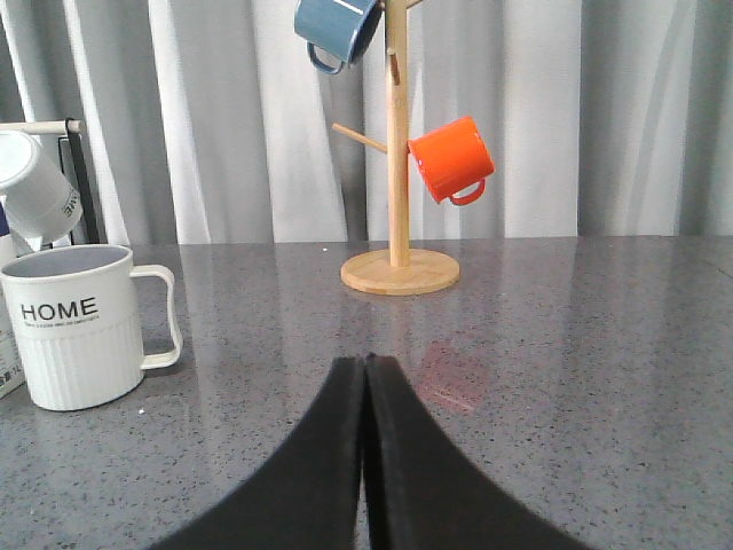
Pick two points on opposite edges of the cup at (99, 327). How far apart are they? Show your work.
Physical size ≈ 11.9 cm
Opposite edges: (78, 245), (117, 397)
Apparent size = √((117 − 78)² + (397 − 245)²) = 157 px
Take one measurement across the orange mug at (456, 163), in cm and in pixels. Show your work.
Physical size ≈ 6.9 cm
Opposite edges: (423, 179), (487, 149)
Apparent size = √((487 − 423)² + (179 − 149)²) = 71 px
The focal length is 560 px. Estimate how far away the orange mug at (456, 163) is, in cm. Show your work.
Distance = focal length × physical size / apparent size = 560 × 6.9 / 71 = 54.4 cm
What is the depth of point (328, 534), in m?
0.058
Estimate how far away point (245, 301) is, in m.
0.567
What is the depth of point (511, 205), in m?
0.739
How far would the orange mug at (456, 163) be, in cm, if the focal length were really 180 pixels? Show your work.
Distance = focal length × physical size / apparent size = 180 × 6.9 / 71 = 17.5 cm
